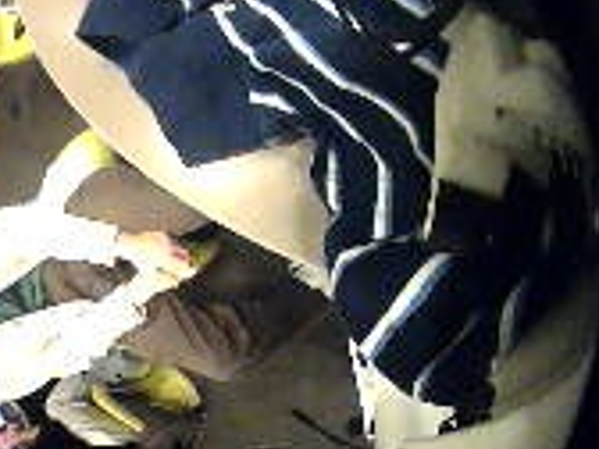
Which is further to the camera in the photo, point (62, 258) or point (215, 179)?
point (62, 258)

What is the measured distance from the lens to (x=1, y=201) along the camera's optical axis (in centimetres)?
105.3

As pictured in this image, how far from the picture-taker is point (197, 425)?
122.2cm

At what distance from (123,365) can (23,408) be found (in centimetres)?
54.6

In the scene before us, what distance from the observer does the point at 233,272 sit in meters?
1.088

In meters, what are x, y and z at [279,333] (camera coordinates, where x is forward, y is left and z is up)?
(0.647, 0.031, -0.256)

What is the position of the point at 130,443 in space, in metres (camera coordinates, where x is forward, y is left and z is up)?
(0.756, 0.568, -0.949)

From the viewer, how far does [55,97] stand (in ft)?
2.967

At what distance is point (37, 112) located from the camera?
0.914 m

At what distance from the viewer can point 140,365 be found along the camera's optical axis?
3.422 ft

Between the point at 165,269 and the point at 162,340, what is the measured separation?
0.163m

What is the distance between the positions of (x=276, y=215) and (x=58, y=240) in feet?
1.585

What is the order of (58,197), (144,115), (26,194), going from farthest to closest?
(26,194) > (58,197) > (144,115)

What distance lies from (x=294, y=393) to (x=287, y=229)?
1286mm

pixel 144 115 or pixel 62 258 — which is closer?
pixel 144 115

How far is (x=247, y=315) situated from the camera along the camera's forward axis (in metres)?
0.607

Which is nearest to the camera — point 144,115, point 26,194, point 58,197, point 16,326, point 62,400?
point 144,115

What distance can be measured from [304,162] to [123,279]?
0.497 metres

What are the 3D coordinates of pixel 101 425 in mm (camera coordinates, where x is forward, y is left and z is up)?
(714, 692, -871)

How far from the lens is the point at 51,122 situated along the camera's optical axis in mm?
935

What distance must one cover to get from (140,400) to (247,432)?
2.132 ft

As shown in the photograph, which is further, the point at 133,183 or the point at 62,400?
the point at 62,400

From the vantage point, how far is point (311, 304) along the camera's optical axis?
80.1 cm
